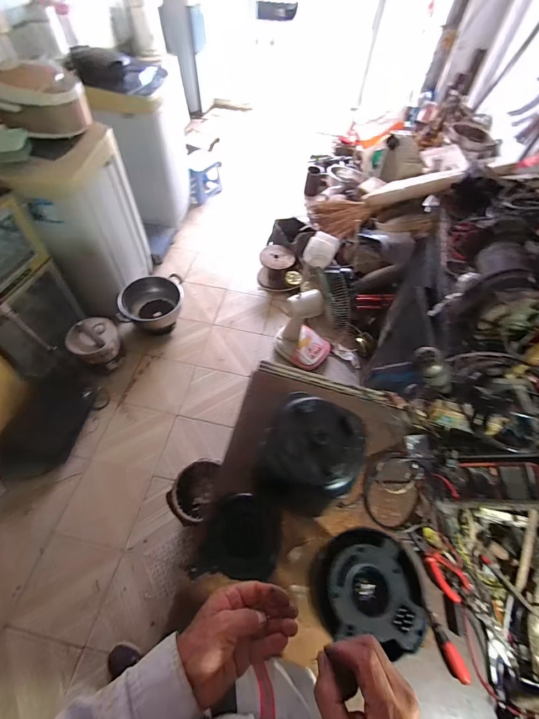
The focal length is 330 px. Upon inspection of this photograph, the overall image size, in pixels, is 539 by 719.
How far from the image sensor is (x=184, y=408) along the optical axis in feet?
5.343

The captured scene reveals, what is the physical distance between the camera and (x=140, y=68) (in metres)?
1.772

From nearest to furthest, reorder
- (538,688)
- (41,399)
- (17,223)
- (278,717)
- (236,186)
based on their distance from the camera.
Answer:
(278,717)
(538,688)
(17,223)
(41,399)
(236,186)

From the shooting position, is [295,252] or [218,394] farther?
[295,252]

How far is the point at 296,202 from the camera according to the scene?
261.1cm

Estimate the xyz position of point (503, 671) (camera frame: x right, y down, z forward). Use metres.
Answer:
(0.419, 0.559, 0.595)

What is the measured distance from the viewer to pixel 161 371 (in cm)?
174.1

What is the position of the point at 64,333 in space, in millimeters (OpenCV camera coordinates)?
(-949, -121, 1537)

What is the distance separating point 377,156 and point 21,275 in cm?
223.2

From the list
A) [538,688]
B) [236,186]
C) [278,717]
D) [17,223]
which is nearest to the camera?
[278,717]

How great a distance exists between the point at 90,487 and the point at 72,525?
0.486 ft

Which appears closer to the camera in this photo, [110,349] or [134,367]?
[110,349]

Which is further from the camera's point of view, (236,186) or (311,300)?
(236,186)

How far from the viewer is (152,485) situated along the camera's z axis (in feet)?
4.727

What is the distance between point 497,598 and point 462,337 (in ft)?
2.076

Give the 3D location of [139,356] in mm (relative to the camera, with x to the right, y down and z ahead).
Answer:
(-695, -16, 1777)

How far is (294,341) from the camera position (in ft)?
5.907

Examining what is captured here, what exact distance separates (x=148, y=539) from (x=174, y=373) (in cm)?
75.8

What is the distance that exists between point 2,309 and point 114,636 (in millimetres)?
1262

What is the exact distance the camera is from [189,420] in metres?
1.597

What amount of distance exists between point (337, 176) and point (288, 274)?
967mm

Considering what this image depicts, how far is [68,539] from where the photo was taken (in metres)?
1.295

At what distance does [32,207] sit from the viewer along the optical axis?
1.298 metres
